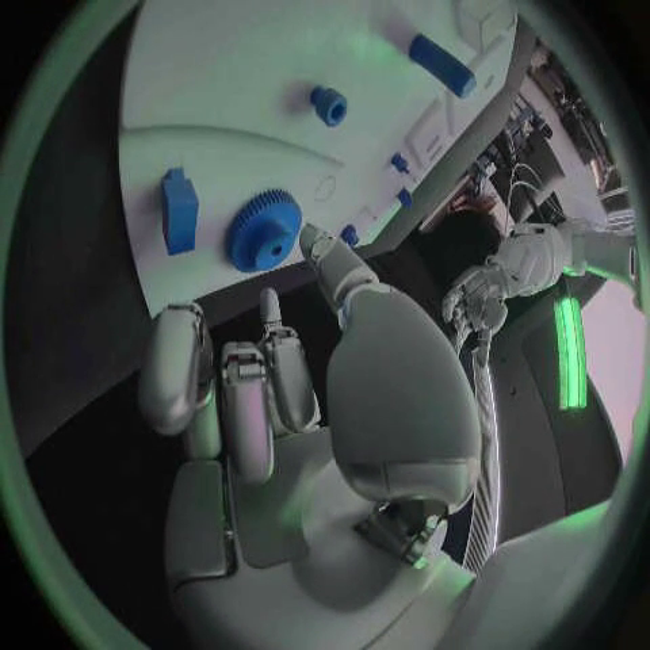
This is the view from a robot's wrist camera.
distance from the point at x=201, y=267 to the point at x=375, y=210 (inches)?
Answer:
9.5 in.
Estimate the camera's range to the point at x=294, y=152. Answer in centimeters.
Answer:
9.2 cm.
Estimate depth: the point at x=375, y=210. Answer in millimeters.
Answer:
249 mm.
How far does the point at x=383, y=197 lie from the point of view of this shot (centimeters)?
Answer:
22.8 cm.
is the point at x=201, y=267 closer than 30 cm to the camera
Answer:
Yes.
